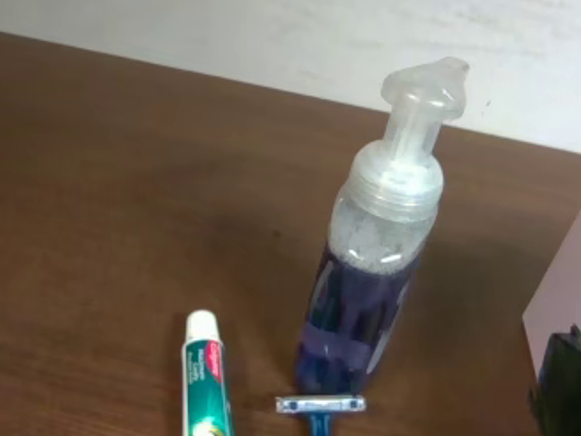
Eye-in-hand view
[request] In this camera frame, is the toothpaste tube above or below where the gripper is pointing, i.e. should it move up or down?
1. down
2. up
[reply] 1
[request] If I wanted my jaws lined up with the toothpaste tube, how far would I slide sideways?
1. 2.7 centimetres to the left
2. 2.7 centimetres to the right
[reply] 1
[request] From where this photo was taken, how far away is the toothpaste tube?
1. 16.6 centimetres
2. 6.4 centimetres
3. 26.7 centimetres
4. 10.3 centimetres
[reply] 3
